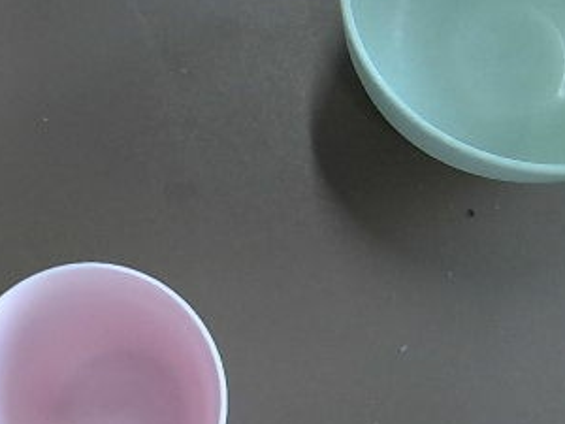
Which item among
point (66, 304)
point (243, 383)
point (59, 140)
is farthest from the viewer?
point (59, 140)

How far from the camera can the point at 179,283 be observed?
33.0 cm

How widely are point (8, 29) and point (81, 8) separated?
32 millimetres

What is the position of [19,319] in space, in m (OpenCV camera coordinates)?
(-0.079, 0.032, 0.255)

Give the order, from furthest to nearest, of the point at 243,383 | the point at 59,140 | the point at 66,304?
the point at 59,140
the point at 243,383
the point at 66,304

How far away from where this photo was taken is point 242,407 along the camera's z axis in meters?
0.319

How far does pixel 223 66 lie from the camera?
35.6 centimetres

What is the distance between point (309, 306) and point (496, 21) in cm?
13.5

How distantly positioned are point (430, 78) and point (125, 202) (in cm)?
12.8

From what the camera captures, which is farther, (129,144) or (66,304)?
(129,144)

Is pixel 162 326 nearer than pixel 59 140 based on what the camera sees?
Yes

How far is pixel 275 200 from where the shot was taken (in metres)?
0.341

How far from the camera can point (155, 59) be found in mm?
355

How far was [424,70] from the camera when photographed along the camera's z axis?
35.2 centimetres

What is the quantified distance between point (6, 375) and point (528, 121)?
216 mm

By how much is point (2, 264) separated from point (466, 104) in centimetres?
19.0

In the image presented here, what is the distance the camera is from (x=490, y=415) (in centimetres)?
32.4

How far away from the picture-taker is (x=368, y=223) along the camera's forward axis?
0.341m

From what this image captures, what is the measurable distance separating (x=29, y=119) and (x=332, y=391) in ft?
0.524

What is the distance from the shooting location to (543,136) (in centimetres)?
34.3

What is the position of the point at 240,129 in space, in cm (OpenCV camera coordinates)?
(-1.7, -3.3, 34.9)

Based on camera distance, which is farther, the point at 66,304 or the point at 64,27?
the point at 64,27

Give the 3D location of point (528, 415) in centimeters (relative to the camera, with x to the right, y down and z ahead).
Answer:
(8.8, 7.4, 32.5)
